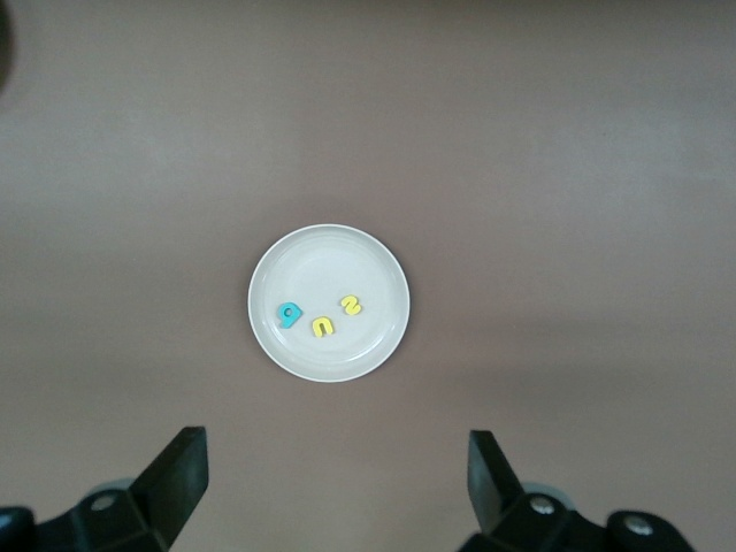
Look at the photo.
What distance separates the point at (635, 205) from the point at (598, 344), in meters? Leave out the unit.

0.184

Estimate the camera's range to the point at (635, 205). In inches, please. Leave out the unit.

22.0

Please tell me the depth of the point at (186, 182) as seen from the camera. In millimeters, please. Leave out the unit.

546

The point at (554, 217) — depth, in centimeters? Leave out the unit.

55.9

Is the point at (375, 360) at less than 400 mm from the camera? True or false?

false

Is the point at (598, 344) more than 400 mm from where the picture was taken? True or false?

true

